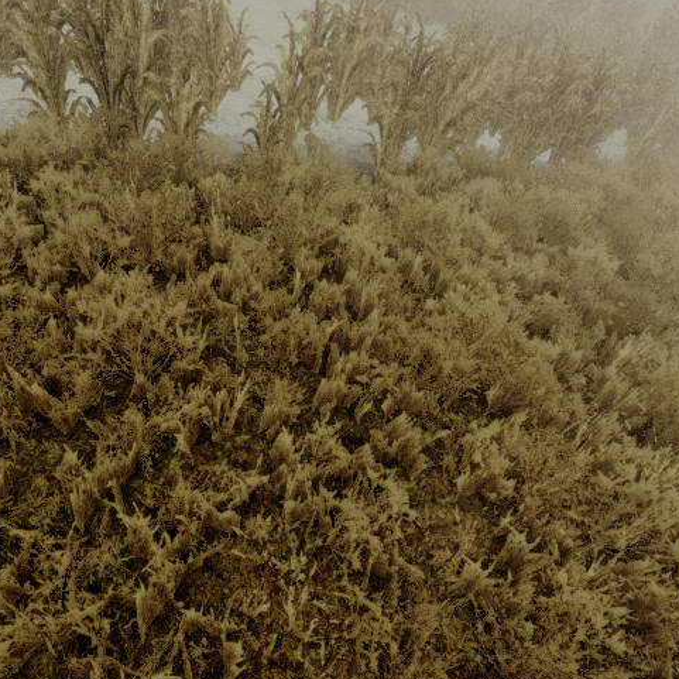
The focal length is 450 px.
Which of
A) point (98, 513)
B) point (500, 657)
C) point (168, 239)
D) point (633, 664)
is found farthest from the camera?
point (168, 239)

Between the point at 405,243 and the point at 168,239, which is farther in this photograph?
the point at 405,243

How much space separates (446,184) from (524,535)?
16.7ft

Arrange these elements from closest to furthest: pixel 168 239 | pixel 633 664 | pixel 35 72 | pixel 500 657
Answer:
pixel 500 657, pixel 633 664, pixel 168 239, pixel 35 72

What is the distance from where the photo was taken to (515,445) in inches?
132

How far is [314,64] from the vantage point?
21.9ft

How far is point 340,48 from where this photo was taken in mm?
6893

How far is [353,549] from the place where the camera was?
2.52 metres

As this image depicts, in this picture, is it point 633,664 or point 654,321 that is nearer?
point 633,664

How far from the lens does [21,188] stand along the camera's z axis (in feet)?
14.7

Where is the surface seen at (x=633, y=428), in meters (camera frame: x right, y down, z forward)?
(2.48, 0.73, 3.93)

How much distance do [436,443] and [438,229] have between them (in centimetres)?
258

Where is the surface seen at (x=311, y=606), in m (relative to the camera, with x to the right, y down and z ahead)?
(-0.16, 1.46, 2.62)

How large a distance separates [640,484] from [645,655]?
3.03ft

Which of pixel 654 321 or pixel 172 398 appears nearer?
pixel 172 398

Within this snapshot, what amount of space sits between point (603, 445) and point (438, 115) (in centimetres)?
504

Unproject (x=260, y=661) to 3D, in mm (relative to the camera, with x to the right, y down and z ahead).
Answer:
(-398, 1599, 2399)

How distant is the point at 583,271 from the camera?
16.8 ft

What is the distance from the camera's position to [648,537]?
10.7 feet

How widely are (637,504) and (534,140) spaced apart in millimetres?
6215

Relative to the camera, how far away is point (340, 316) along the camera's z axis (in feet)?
12.8

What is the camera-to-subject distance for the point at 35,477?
107 inches

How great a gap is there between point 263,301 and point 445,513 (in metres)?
2.09
